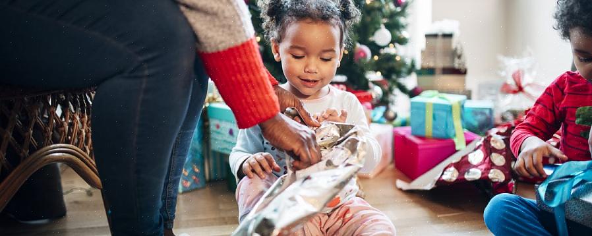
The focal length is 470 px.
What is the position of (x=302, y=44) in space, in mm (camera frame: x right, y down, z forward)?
(14, -165, 1052)

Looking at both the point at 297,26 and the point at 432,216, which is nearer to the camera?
the point at 297,26

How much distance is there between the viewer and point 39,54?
2.05 ft

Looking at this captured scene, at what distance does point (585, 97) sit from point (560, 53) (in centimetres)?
152

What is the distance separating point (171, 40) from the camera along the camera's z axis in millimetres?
643

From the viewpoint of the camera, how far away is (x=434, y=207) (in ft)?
4.65

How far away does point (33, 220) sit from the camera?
4.42ft

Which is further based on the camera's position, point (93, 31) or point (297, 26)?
point (297, 26)

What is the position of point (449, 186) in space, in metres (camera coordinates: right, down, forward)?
(0.53, 0.24, 1.61)

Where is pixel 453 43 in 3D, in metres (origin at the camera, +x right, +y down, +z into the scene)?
(0.87, -0.41, 2.58)

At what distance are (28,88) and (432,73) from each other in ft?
7.14

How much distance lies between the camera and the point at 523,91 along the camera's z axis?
1.89 m

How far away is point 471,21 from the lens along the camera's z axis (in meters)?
2.92

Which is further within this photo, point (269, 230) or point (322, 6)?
point (322, 6)

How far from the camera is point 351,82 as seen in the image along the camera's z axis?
2062 mm

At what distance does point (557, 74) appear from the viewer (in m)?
2.31

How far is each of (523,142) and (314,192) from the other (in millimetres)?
523

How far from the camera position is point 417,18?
117 inches

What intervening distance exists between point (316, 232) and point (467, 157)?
77 cm

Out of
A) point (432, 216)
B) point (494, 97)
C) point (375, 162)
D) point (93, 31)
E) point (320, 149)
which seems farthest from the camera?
point (494, 97)

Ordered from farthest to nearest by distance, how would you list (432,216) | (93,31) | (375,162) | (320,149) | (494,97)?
(494,97) > (432,216) > (375,162) > (320,149) > (93,31)

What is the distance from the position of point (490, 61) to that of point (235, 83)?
2618mm

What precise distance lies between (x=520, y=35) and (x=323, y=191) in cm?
247
